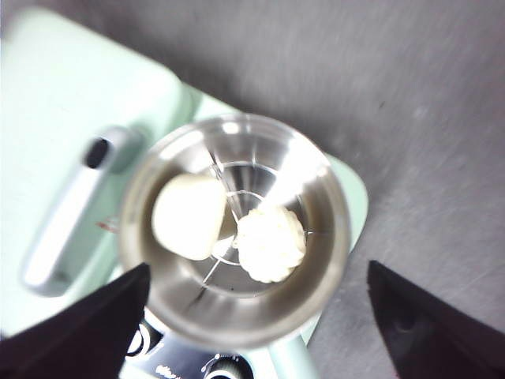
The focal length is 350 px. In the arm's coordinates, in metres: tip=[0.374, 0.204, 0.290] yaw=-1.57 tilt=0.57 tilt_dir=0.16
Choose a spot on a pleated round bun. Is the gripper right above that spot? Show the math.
Pleated round bun: pixel (271, 244)
Where the gripper would land: (276, 265)
Gap right in the picture ≈ -0.003 m
Gap up in the picture ≈ 0.015 m
Picture right, in the arm's axes = (cos(yaw), sin(yaw)) = (cos(-1.57), sin(-1.57)) = (0.001, -1.000)
Picture up, in the arm's axes = (-sin(yaw), cos(yaw)) = (1.000, 0.001)
Move = gap right · picture right + gap up · picture up = -0.003 · (0.001, -1.000) + 0.015 · (1.000, 0.001) = (0.015, 0.003) m
New position = tip + move = (0.374, 0.204) + (0.015, 0.003) = (0.389, 0.207) m
Length of the move = √(0.015² + 0.003²) = 0.015 m
Lined up (within 0.02 m)? 0.015 < 0.02, so yes
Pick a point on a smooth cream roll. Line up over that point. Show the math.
Smooth cream roll: pixel (188, 216)
Where the gripper would land: (276, 265)
Gap right in the picture ≈ -0.062 m
Gap up in the picture ≈ 0.033 m
Picture right, in the arm's axes = (cos(yaw), sin(yaw)) = (cos(-1.57), sin(-1.57)) = (0.001, -1.000)
Picture up, in the arm's axes = (-sin(yaw), cos(yaw)) = (1.000, 0.001)
Move = gap right · picture right + gap up · picture up = -0.062 · (0.001, -1.000) + 0.033 · (1.000, 0.001) = (0.033, 0.062) m
New position = tip + move = (0.374, 0.204) + (0.033, 0.062) = (0.407, 0.266) m
Length of the move = √(0.033² + 0.062²) = 0.070 m
Lined up before the move (within 0.02 m)? 0.070 ≥ 0.02, so no
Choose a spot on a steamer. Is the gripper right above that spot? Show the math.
Steamer: pixel (237, 233)
Where the gripper would land: (276, 265)
Gap right in the picture ≈ -0.032 m
Gap up in the picture ≈ 0.024 m
Picture right, in the arm's axes = (cos(yaw), sin(yaw)) = (cos(-1.57), sin(-1.57)) = (0.001, -1.000)
Picture up, in the arm's axes = (-sin(yaw), cos(yaw)) = (1.000, 0.001)
Move = gap right · picture right + gap up · picture up = -0.032 · (0.001, -1.000) + 0.024 · (1.000, 0.001) = (0.024, 0.032) m
New position = tip + move = (0.374, 0.204) + (0.024, 0.032) = (0.398, 0.236) m
Length of the move = √(0.024² + 0.032²) = 0.040 m
Lined up (within 0.02 m)? 0.040 ≥ 0.02, so no
